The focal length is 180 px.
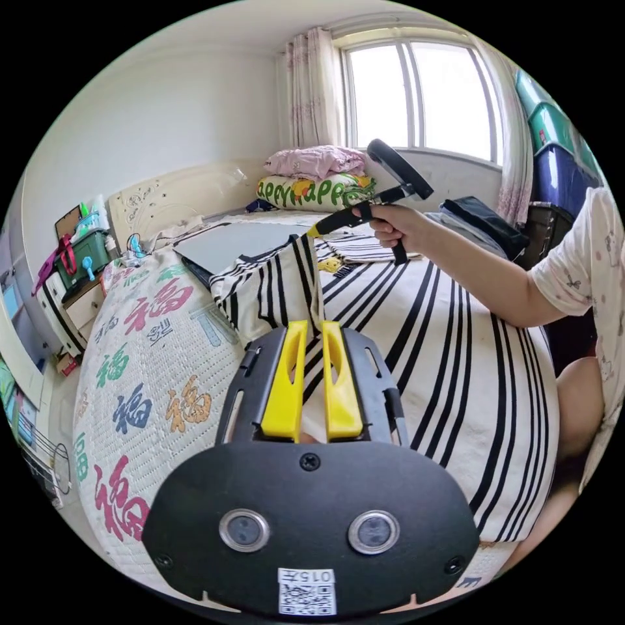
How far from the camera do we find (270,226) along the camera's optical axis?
930 millimetres

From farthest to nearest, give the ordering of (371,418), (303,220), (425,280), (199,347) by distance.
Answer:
(303,220) > (425,280) > (199,347) > (371,418)

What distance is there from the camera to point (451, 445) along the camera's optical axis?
0.13 metres

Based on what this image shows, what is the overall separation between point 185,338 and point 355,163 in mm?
1922

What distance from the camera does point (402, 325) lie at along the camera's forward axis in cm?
27.5

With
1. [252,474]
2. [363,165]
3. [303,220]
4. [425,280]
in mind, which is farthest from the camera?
[363,165]

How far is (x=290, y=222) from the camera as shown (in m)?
1.03

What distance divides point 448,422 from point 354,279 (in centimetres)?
32.1

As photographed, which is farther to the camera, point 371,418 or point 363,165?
point 363,165

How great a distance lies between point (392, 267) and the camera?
434 millimetres

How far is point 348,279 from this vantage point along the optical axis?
1.284 feet

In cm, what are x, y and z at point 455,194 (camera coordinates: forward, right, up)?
(112.4, 126.1, 112.2)

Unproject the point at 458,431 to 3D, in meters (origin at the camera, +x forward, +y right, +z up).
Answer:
(0.143, 0.159, -0.127)

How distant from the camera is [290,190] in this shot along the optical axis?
4.960ft

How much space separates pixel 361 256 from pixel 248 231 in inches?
27.88

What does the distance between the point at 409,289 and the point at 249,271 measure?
0.39m

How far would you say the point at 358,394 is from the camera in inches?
2.89

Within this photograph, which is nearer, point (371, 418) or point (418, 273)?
point (371, 418)

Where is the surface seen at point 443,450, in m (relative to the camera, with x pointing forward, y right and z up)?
(0.132, 0.133, -0.139)

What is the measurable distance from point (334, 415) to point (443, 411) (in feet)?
0.61

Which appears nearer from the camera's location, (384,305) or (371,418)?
(371,418)

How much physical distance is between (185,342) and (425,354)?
1.346ft

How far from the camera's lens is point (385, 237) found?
0.27m
